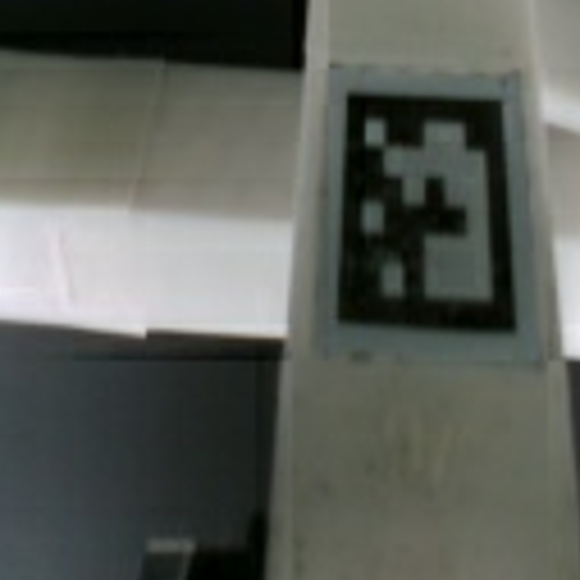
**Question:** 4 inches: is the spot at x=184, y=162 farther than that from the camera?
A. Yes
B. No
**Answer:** A.

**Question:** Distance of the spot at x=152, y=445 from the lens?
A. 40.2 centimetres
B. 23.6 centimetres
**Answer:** B.

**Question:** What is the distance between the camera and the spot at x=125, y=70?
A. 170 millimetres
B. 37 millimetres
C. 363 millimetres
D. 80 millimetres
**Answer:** A.

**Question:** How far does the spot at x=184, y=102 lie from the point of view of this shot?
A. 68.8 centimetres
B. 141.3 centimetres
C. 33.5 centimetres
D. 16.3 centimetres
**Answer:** D.

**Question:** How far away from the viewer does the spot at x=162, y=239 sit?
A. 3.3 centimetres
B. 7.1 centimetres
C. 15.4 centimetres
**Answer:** C.

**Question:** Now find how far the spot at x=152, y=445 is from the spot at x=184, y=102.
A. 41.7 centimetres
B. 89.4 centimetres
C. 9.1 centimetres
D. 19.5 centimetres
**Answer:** C.

